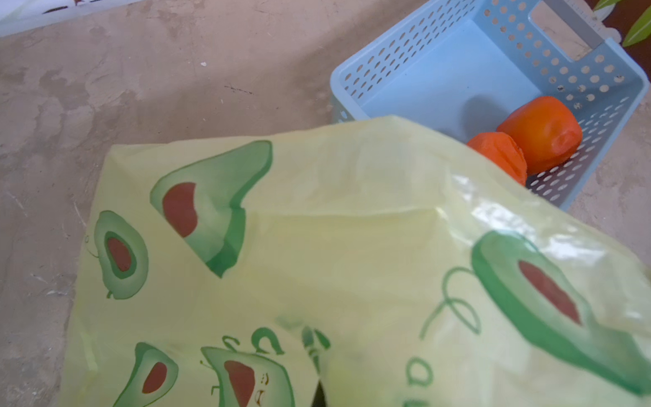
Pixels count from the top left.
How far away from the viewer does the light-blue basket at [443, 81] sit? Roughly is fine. 348 mm
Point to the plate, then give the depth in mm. not visible
